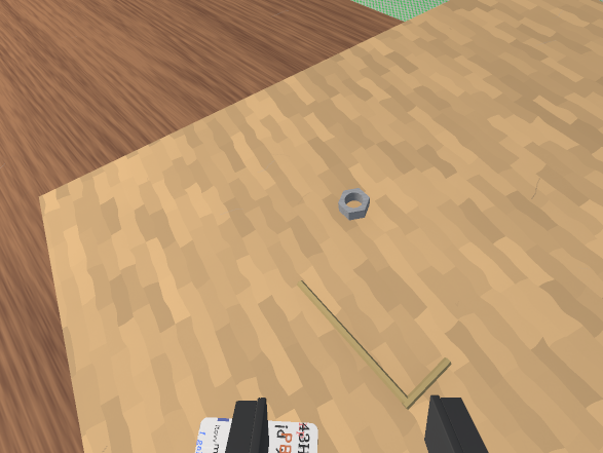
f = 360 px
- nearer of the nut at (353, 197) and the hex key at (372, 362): the hex key
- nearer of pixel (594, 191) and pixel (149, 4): pixel (594, 191)
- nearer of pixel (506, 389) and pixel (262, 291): pixel (506, 389)
